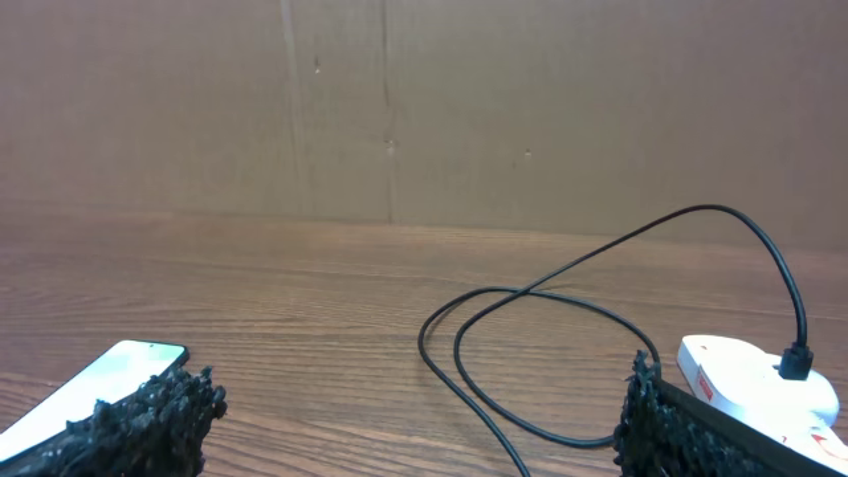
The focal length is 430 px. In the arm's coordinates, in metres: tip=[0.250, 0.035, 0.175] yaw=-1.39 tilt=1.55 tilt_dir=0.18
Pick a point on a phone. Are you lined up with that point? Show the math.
Phone: at (137, 359)
Going straight down, the gripper lands: below the image
Gap right in the image ≈ -0.254 m
Gap up in the image ≈ 0.218 m
Image right, in the arm's axes = (cos(yaw), sin(yaw)) = (cos(-1.39), sin(-1.39)) = (0.180, -0.984)
Image up, in the arm's axes = (-sin(yaw), cos(yaw)) = (0.984, 0.180)
Move = gap right × image right + gap up × image up = -0.254 × (0.180, -0.984) + 0.218 × (0.984, 0.180) = (0.169, 0.289) m
New position = tip + move = (0.250, 0.035) + (0.169, 0.289) = (0.419, 0.324) m
Distance to move = √(0.169² + 0.289²) = 0.335 m
Lined up (within 0.02 m)? 0.335 ≥ 0.02, so no
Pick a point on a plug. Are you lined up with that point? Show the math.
Plug: at (796, 362)
Going straight down, the gripper lands: below the image
Gap right in the image ≈ 0.230 m
Gap up in the image ≈ 0.136 m
Image right, in the arm's axes = (cos(yaw), sin(yaw)) = (cos(-1.39), sin(-1.39)) = (0.180, -0.984)
Image up, in the arm's axes = (-sin(yaw), cos(yaw)) = (0.984, 0.180)
Move = gap right × image right + gap up × image up = 0.230 × (0.180, -0.984) + 0.136 × (0.984, 0.180) = (0.175, -0.202) m
New position = tip + move = (0.250, 0.035) + (0.175, -0.202) = (0.425, -0.167) m
Distance to move = √(0.175² + (-0.202)²) = 0.267 m
Lined up (within 0.02 m)? 0.267 ≥ 0.02, so no
